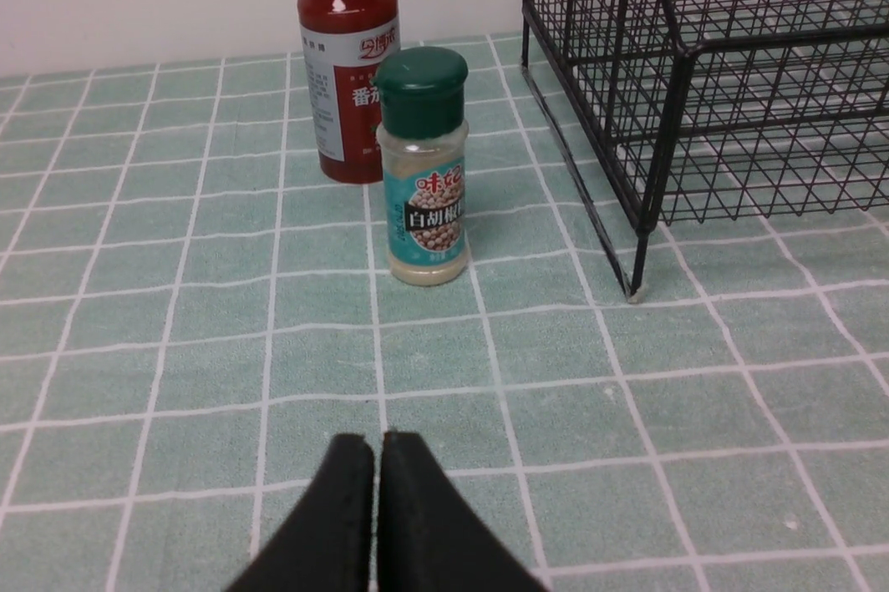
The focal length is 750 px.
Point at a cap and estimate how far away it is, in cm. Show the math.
Location: (420, 77)
Edge pixels: (379, 93), (463, 93)
Span in pixels = 463 - 379 = 84 px
Actual span ≈ 3.3 cm
Distance from the camera = focal length * actual span / span in pixels = 750 * 3.3 / 84 = 29.5 cm
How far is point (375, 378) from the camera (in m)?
0.316
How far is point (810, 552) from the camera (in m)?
0.245
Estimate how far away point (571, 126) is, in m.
0.454
